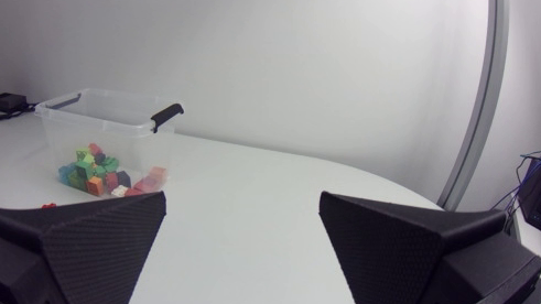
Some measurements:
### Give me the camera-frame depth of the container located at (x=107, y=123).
about 31.6 cm

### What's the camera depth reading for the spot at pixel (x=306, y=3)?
about 61.8 cm

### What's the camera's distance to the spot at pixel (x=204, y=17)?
about 64.0 cm

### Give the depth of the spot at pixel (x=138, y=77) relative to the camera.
about 71.7 cm

